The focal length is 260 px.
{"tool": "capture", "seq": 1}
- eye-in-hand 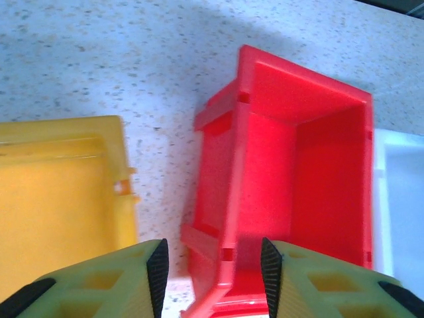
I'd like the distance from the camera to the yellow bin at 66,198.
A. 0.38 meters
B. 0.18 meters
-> B
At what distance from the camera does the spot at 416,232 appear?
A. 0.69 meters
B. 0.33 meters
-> B
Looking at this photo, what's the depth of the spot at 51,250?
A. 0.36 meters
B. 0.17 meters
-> B
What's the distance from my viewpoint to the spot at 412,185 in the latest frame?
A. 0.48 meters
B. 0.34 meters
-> B
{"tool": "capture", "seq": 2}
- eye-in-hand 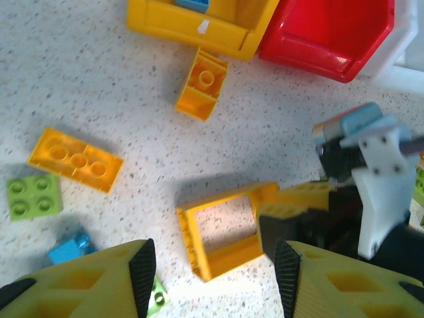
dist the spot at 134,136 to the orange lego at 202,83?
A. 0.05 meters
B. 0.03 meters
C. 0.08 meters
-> C
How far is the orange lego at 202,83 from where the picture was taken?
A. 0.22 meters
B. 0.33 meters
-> A
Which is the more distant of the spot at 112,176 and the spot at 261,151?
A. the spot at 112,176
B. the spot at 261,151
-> B
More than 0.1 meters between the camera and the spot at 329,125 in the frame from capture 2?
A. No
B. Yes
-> B
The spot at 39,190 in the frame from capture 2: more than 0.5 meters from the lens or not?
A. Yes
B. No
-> B
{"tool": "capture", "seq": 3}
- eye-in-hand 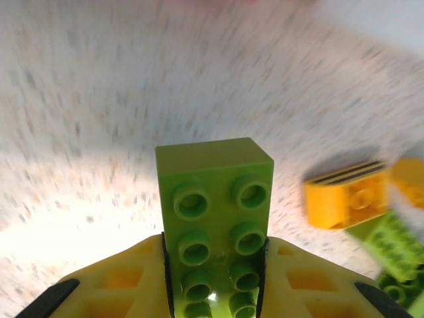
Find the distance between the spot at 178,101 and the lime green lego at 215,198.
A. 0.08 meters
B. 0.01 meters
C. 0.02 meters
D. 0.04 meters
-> A
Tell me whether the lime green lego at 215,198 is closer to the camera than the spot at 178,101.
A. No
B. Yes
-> B
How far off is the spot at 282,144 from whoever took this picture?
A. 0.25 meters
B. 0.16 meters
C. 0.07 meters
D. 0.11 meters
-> B
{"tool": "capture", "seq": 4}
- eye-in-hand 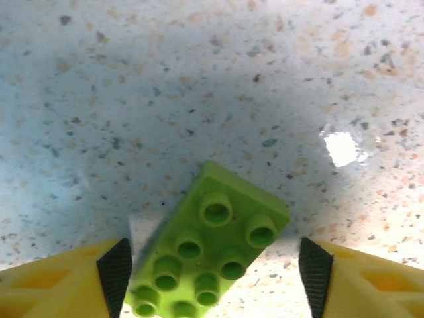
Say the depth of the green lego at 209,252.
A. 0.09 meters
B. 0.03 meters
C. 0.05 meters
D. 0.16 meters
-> A
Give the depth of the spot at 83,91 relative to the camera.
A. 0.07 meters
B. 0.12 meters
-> A
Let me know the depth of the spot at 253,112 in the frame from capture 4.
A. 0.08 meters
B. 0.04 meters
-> A
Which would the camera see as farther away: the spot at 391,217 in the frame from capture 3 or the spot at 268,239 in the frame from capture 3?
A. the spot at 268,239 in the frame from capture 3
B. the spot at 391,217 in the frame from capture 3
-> B
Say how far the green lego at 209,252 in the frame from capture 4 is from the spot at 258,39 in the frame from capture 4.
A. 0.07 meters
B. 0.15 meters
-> A
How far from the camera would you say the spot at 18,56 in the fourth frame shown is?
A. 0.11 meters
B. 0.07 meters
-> B
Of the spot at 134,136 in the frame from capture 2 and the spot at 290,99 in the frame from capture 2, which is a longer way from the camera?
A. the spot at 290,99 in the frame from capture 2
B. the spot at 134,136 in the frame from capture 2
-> A
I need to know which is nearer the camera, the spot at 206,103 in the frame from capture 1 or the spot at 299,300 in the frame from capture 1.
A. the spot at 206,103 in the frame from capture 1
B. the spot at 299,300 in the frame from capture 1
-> B
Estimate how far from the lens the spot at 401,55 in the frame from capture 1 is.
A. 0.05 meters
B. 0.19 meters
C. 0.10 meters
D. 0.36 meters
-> D
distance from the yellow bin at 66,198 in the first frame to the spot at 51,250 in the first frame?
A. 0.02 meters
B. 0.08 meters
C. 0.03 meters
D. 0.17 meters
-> C
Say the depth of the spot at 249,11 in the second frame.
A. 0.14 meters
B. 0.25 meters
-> B
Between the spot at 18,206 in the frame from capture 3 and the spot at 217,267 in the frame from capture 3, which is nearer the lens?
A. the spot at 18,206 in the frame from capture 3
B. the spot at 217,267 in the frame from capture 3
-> B
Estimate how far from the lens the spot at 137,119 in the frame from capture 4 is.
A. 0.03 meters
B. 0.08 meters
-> B
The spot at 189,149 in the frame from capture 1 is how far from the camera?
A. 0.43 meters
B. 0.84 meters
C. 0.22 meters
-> C
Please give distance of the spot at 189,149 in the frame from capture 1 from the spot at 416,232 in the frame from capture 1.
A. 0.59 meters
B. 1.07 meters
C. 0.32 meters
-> C
